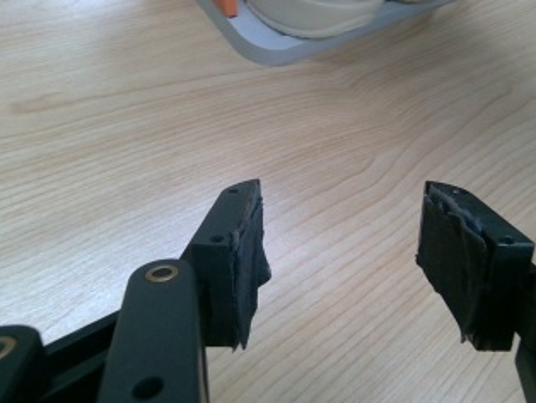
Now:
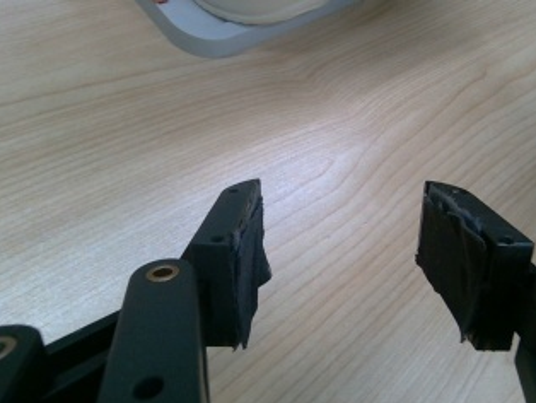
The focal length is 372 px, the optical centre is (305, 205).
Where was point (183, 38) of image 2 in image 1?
[248, 47]
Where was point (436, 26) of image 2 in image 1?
[465, 46]
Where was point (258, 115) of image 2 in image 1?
[309, 116]
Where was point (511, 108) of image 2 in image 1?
[534, 122]
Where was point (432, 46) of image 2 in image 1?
[462, 64]
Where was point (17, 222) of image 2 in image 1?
[114, 193]
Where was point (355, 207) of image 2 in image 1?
[392, 201]
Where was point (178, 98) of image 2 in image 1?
[242, 98]
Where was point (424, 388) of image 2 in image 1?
[451, 363]
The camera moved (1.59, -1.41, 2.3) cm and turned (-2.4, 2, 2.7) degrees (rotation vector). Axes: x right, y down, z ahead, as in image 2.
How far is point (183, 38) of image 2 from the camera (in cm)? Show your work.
In image 1: (248, 47)
Lens distortion: small
Corrected for the turn = (248, 47) rotated by (2.4, -2, -2.7) degrees = (225, 30)
Disparity in x = 225 − 183 = 42 px
Pixels from centre = 225 − 305 = -80 px
Depth = (focal length × move right − pixels from centre × move ahead) ÷ disparity = (372 × 1.59 − (-80) × 2.3) ÷ 42 = (591.48 − (-184)) ÷ 42 = 775.48 ÷ 42 = 18.5 cm
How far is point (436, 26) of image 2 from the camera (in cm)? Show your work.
In image 1: (465, 46)
Lens distortion: small
Corrected for the turn = (465, 46) rotated by (2.4, -2, -2.7) degrees = (445, 22)
Disparity in x = 445 − 436 = 9 px, too small to triangulate
Depth by eye ≈ 26.8 cm
